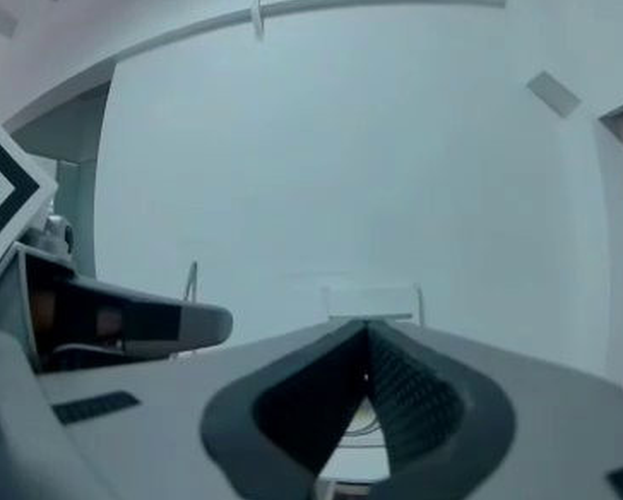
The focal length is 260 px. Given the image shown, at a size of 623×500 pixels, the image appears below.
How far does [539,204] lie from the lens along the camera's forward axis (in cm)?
73.7

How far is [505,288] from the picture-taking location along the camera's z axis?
2.631 feet

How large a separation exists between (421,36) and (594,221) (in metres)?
1.053

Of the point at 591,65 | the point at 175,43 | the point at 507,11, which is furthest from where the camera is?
the point at 175,43

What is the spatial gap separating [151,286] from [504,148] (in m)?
1.585

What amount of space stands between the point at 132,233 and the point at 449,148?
55.71 inches

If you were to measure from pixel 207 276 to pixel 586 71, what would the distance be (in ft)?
5.574

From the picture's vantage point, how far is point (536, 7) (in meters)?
0.499

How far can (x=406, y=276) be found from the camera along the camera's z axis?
2.905 ft

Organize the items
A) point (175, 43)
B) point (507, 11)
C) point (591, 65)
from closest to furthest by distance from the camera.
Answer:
point (591, 65), point (507, 11), point (175, 43)

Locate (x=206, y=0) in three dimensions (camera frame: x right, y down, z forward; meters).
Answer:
(-0.621, -1.194, 0.913)

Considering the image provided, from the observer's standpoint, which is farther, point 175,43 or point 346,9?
point 175,43

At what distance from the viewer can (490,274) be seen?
812 mm

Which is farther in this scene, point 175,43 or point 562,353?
point 175,43

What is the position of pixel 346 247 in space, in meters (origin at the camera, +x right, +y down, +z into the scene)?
(0.124, -0.007, 0.925)

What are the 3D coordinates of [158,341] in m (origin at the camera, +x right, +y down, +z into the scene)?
(-0.085, 0.053, 0.140)

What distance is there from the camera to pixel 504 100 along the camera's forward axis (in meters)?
0.721

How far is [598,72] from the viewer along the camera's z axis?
401 millimetres

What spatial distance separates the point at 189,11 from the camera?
0.939 meters

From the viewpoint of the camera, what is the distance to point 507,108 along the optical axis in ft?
2.372

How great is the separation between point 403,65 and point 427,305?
951 millimetres

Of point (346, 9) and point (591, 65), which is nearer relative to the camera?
point (591, 65)

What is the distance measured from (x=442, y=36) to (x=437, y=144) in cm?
52.3
